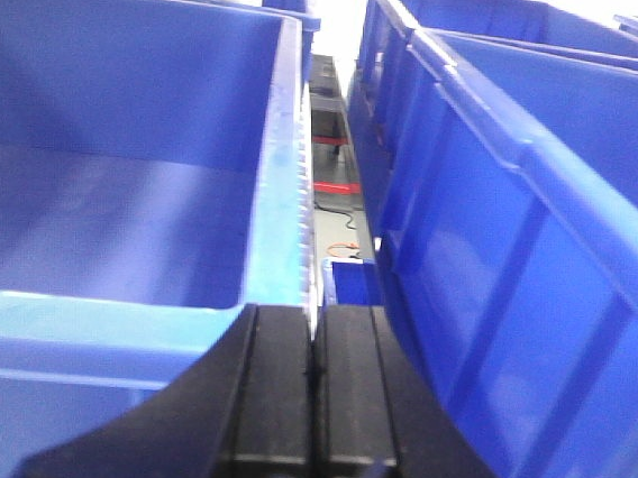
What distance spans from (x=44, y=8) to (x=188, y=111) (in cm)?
15.4

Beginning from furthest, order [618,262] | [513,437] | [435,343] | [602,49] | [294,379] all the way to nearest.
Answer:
[602,49]
[435,343]
[513,437]
[618,262]
[294,379]

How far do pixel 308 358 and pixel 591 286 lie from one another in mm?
147

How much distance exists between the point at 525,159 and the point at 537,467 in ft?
0.417

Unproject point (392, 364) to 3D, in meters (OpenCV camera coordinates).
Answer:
(0.012, 0.021, 0.094)

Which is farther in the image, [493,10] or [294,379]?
[493,10]

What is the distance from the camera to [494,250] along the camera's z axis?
0.919 ft

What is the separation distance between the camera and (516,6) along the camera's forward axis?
936 millimetres

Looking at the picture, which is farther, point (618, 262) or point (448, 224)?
point (448, 224)

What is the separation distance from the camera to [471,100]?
300mm

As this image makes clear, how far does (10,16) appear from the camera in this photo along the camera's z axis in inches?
19.55

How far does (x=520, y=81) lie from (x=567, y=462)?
34.1cm

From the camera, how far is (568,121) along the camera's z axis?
1.575 feet

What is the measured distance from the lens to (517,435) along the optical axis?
246 millimetres

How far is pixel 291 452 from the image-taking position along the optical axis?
74mm

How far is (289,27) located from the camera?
465 mm

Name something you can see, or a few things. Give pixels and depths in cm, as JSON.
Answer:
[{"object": "blue box", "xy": [124, 214], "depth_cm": 48.0}]

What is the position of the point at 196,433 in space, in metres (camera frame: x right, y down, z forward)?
(-0.015, 0.024, 0.070)
